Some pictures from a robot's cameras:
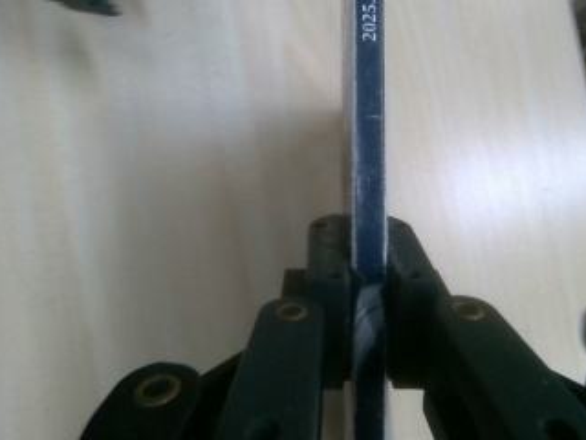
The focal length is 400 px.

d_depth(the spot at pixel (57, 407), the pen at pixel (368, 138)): 9.4 cm
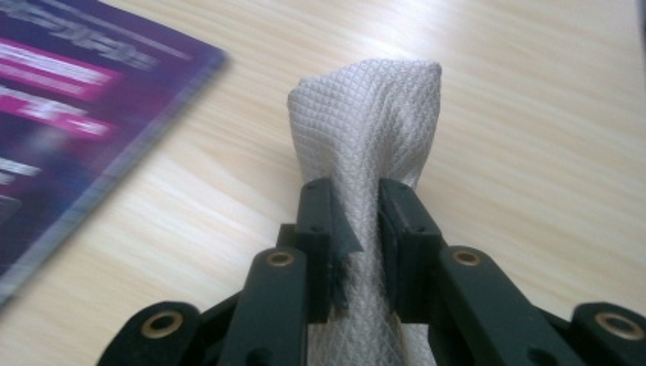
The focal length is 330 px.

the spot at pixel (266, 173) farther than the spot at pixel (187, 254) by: 2.4 cm
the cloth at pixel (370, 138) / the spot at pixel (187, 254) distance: 9.5 cm
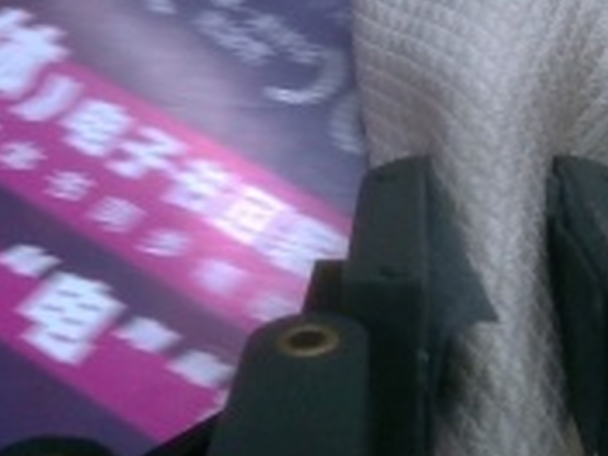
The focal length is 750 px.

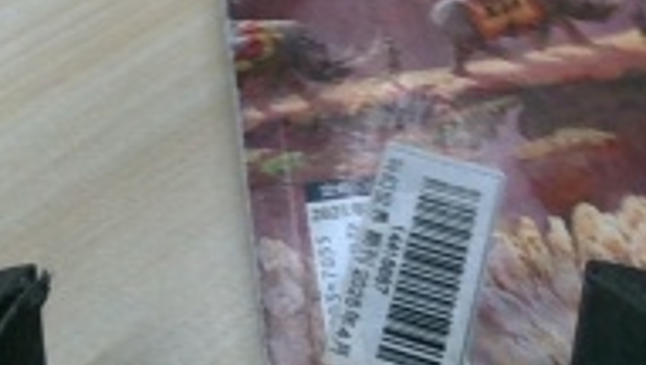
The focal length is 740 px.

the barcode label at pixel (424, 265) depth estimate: 12.0 cm
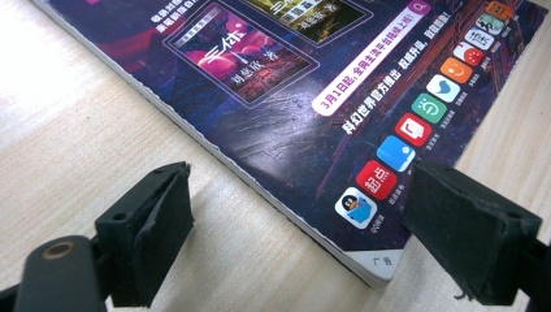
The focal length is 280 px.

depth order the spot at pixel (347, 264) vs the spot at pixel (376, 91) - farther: the spot at pixel (376, 91)
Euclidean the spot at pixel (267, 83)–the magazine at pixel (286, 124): 2.2 cm
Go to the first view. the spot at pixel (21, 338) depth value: 17.6 cm
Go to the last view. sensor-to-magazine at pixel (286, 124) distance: 11.5 cm
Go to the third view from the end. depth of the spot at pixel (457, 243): 8.7 cm
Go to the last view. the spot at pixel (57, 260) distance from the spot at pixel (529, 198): 15.7 cm
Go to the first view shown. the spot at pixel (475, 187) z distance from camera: 31.6 cm
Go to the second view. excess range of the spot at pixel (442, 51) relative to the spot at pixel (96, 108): 6.5 cm
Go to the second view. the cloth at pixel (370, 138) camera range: 9.2 cm
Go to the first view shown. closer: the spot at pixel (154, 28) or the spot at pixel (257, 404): the spot at pixel (257, 404)
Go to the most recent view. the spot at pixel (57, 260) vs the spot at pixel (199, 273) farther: the spot at pixel (199, 273)
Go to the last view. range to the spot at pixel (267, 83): 12.4 cm
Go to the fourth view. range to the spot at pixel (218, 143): 13.0 cm
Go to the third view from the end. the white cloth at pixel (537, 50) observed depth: 9.1 cm
